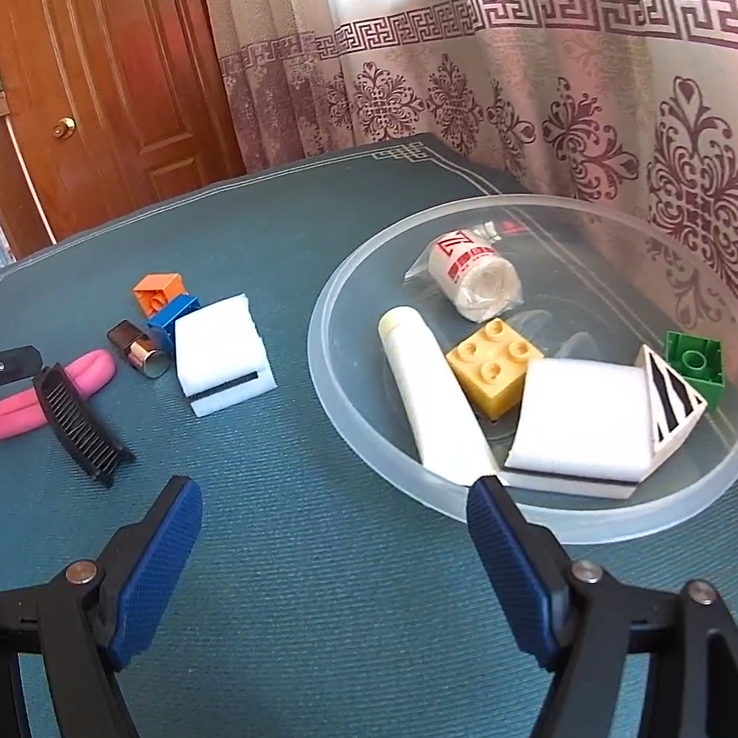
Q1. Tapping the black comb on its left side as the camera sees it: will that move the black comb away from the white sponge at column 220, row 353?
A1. no

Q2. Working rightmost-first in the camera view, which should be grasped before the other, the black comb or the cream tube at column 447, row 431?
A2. the cream tube

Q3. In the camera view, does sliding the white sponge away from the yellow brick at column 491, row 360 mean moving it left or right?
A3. left

